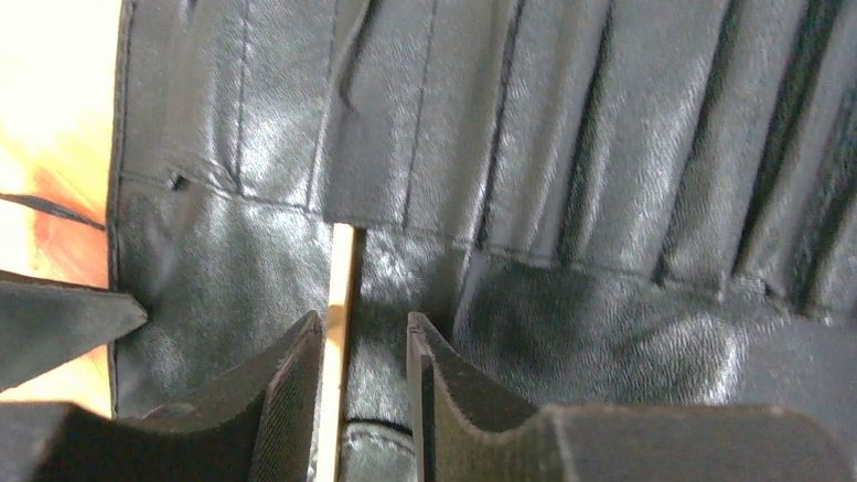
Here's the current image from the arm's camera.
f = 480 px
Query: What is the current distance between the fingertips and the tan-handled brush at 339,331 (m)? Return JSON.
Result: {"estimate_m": 0.011}
